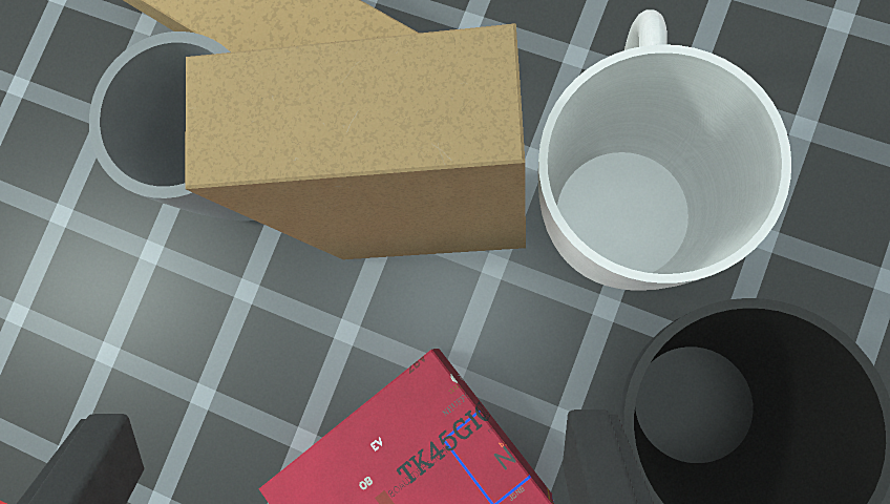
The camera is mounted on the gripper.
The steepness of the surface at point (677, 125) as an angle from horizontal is 85 degrees.
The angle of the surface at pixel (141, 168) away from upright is 1 degree.
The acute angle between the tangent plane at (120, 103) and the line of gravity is 1 degree.
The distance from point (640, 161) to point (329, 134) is 19cm.
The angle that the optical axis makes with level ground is 80 degrees.
